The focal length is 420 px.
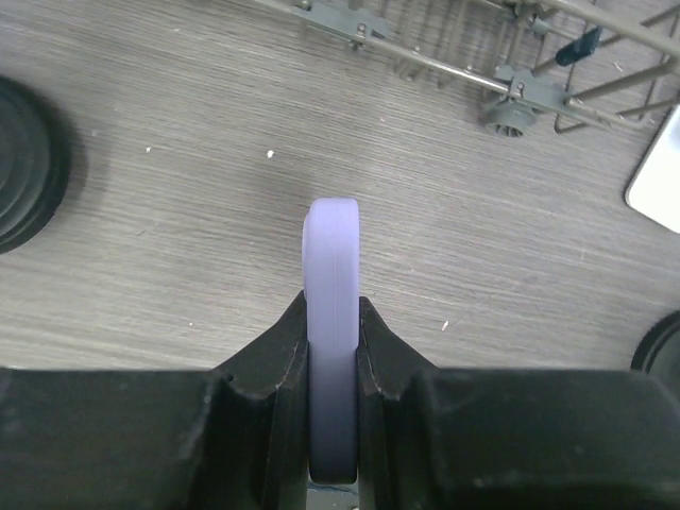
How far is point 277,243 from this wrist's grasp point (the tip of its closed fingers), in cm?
15.7

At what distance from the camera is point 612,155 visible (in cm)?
31.8

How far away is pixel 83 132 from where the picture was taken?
26.7cm

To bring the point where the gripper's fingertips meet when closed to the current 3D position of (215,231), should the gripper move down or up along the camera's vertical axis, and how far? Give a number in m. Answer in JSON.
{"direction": "up", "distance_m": 0.034}

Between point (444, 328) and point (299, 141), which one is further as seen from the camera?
point (444, 328)

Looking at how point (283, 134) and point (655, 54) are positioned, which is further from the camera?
point (655, 54)

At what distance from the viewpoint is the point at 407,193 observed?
30.3 centimetres

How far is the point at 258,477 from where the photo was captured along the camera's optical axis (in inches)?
2.38

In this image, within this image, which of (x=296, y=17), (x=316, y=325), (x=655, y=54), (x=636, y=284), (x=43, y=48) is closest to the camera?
(x=316, y=325)

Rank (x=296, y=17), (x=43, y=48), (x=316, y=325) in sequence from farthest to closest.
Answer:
(x=43, y=48) > (x=296, y=17) > (x=316, y=325)

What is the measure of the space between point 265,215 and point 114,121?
114mm

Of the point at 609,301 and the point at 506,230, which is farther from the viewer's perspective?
the point at 609,301

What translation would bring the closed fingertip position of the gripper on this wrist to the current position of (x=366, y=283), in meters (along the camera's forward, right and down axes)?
(0.163, 0.021, 0.003)

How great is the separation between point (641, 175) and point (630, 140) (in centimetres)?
2.8

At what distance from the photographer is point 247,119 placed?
0.916 feet

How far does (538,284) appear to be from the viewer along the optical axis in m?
0.33

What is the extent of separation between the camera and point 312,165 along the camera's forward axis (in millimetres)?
291

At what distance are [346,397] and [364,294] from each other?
21.8 centimetres

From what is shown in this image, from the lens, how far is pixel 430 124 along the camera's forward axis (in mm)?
296

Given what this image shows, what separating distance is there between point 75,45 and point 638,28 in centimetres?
29.6

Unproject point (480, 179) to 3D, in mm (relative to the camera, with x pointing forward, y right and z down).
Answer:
(308, 103, -56)

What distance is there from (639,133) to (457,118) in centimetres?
14.8

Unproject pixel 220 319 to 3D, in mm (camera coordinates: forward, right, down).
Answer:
(303, -88, 47)

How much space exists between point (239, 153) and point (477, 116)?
0.561ft

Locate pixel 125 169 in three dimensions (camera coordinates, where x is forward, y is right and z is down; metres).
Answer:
(0.275, -0.144, -0.057)

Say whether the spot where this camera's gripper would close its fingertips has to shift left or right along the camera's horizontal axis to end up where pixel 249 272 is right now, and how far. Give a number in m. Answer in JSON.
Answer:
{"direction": "left", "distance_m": 0.064}

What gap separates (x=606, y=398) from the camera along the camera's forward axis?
32 mm
